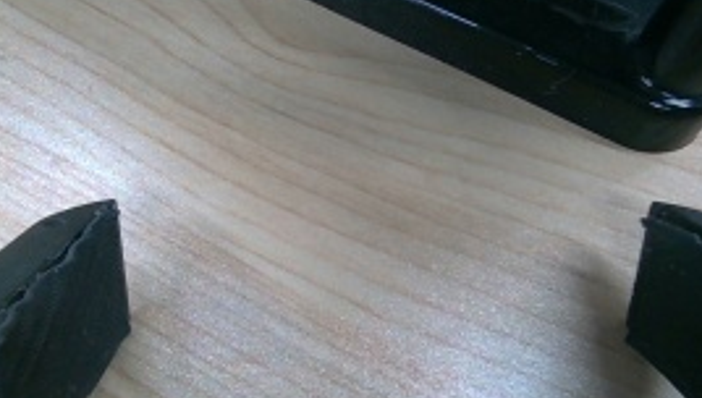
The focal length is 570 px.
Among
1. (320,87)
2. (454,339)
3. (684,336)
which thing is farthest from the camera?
(320,87)

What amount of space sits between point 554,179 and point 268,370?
0.214ft

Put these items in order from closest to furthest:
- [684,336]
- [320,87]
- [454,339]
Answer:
1. [684,336]
2. [454,339]
3. [320,87]

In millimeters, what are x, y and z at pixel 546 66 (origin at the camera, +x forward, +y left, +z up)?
(113, -38, 26)

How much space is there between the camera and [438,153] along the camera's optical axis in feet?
0.379

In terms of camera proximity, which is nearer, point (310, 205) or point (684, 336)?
point (684, 336)

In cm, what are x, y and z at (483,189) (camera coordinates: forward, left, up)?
(11.2, -2.6, 0.2)

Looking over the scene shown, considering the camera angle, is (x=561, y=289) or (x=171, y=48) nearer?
(x=561, y=289)

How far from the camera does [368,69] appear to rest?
0.125 meters

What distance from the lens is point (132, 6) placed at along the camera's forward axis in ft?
0.434

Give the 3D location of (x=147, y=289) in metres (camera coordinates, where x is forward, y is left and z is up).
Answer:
(0.101, 0.037, -0.016)

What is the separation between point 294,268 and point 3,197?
0.060 m

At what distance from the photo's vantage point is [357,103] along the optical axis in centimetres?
12.1

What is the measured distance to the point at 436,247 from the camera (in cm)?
10.6

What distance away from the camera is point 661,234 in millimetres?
81

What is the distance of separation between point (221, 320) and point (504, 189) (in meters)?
0.059

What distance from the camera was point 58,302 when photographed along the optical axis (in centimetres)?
6.6

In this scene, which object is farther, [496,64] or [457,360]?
[496,64]

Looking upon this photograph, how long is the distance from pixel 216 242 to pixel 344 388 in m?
0.035

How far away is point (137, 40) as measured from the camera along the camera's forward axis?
127mm

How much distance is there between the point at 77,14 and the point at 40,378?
0.098 meters

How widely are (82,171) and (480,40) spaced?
0.278 feet

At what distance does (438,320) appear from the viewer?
0.100 metres
